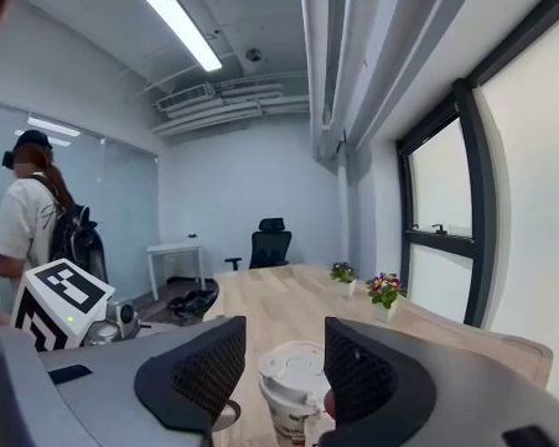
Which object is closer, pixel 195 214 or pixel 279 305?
pixel 279 305

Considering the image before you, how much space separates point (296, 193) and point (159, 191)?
8.436ft

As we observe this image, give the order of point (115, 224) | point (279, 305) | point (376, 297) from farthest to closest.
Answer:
point (115, 224) > point (279, 305) > point (376, 297)

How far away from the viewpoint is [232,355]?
88 millimetres

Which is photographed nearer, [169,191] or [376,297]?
[376,297]

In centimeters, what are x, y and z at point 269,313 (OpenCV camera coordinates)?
(-3.6, 33.0, 63.8)

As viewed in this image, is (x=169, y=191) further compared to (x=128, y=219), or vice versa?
(x=169, y=191)

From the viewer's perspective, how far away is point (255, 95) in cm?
241.2

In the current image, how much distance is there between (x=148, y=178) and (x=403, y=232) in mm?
3810

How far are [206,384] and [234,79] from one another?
10.749 feet

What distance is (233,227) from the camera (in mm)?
2973

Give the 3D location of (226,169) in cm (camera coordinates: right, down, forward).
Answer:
(-88.9, -91.6, 300.9)

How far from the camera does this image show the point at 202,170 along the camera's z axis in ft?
10.118

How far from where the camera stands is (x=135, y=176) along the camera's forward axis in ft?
8.569

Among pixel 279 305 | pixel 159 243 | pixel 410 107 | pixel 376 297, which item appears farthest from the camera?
pixel 159 243

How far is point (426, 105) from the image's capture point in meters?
0.919

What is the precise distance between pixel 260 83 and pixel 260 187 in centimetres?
160.3

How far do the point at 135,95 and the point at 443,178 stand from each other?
153.75 inches

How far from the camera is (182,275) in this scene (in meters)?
3.104

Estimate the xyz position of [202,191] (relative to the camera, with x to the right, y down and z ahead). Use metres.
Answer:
(-1.322, -0.561, 3.072)

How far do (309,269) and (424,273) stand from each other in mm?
983

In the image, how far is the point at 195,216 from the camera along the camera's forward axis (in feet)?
10.128

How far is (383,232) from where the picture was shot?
1.585 meters
